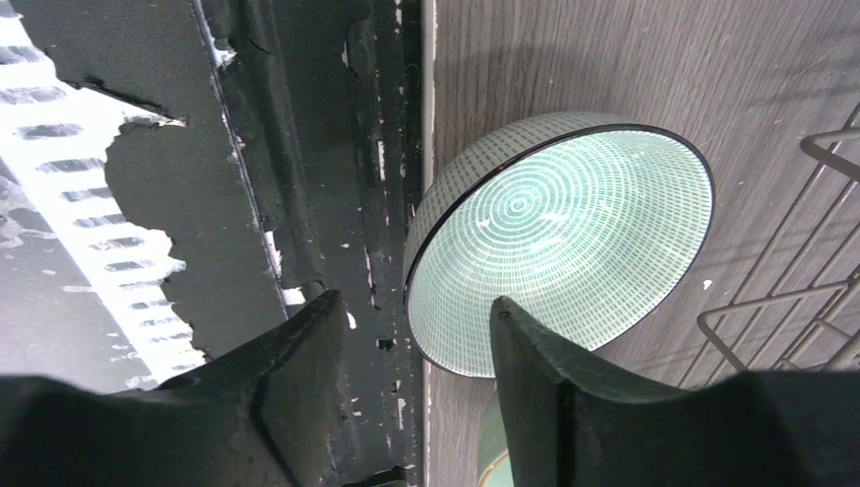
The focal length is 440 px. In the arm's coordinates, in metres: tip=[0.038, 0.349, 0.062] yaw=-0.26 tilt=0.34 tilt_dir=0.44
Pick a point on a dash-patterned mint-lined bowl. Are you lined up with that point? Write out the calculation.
Dash-patterned mint-lined bowl: at (563, 220)
Where the gripper would land: (415, 302)
Error right in the picture ~ 0.065 m
Error up in the picture ~ 0.010 m
Picture right, in the arm's axes = (cos(yaw), sin(yaw)) = (cos(-0.26), sin(-0.26)) = (0.966, -0.257)
Picture up, in the arm's axes = (-sin(yaw), cos(yaw)) = (0.257, 0.966)
Move = error right * picture right + error up * picture up = 0.065 * (0.966, -0.257) + 0.010 * (0.257, 0.966) = (0.065, -0.007) m
Goal = tip + move = (0.038, 0.349) + (0.065, -0.007) = (0.103, 0.342) m
Length of the move = sqrt(0.065**2 + (-0.007)**2) = 0.065 m
Lined up (within 0.02 m)? 0.065 >= 0.02, so no
